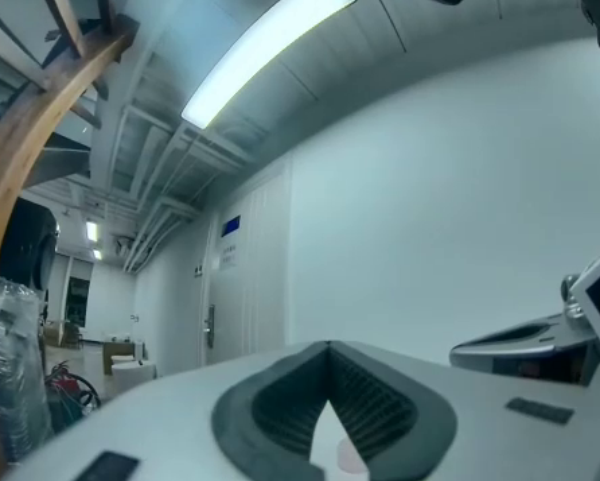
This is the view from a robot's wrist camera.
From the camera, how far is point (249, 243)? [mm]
1305 millimetres
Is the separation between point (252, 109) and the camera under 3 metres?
Yes
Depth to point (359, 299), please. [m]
0.702 metres
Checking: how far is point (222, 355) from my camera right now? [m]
1.239 metres
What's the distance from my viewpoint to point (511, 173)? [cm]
43.3 centimetres
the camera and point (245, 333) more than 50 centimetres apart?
Yes
